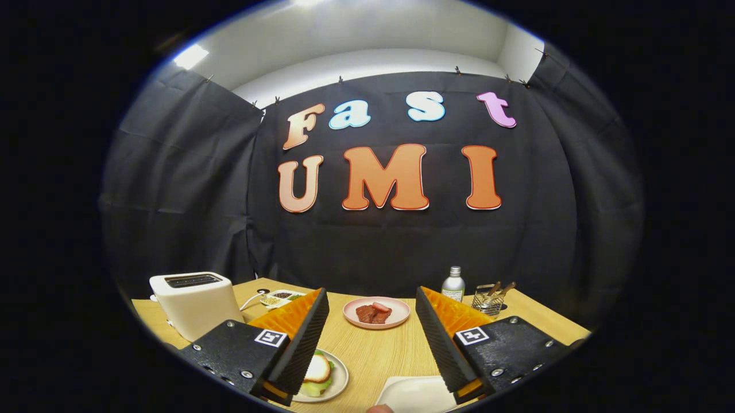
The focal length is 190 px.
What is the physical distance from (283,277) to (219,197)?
28.33 inches

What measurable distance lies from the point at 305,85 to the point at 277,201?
1.07 m

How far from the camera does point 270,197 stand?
103.5 cm

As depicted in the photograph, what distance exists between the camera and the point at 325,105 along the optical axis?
3.140 ft

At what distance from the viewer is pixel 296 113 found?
40.59 inches

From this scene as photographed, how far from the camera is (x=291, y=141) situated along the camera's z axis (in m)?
1.01

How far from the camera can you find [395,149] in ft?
2.62

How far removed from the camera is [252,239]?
41.32 inches

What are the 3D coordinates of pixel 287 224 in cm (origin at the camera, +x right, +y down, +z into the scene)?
(-47.2, 6.8, 97.9)

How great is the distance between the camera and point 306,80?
3.523ft

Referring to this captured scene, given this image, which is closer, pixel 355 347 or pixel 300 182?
pixel 355 347

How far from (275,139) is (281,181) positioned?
387 millimetres

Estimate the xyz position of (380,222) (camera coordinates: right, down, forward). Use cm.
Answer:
(3.4, 4.1, 80.5)

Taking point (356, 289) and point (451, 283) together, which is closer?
point (451, 283)

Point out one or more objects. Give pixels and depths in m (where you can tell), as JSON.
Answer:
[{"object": "white plate", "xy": [339, 381]}, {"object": "small divided dish", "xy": [281, 297], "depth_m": 0.548}, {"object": "pale bread slice", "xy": [318, 367]}, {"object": "pink plate", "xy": [376, 312], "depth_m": 0.473}, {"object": "small bottle", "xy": [453, 285], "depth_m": 0.408}, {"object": "white toaster", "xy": [192, 301]}]

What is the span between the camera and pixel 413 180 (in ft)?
2.51

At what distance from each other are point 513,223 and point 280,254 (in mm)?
1234

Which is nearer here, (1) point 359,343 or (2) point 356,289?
(1) point 359,343
